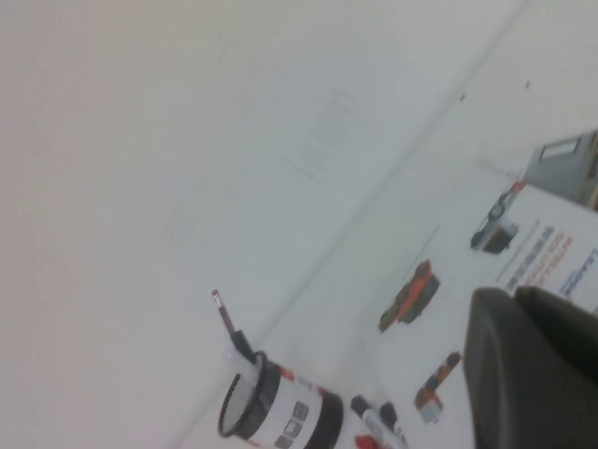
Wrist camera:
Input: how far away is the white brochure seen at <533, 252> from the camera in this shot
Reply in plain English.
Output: Seen from the camera, the white brochure seen at <533, 252> lies at a depth of 45.1 centimeters.
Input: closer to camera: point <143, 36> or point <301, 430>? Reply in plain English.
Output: Of point <143, 36> and point <301, 430>, nearest the camera position is point <301, 430>.
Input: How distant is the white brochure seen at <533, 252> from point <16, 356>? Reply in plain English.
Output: A string stretched from point <16, 356> to the white brochure seen at <533, 252> would measure 82.5 centimeters.
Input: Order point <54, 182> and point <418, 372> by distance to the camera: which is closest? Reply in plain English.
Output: Of point <54, 182> and point <418, 372>, the one in front from the camera's view is point <418, 372>.
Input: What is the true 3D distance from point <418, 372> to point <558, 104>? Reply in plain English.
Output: Between point <418, 372> and point <558, 104>, the distance is 28.2 centimeters.
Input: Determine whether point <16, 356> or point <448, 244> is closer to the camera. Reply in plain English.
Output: Comparing point <16, 356> with point <448, 244>, the nearer to the camera is point <448, 244>.
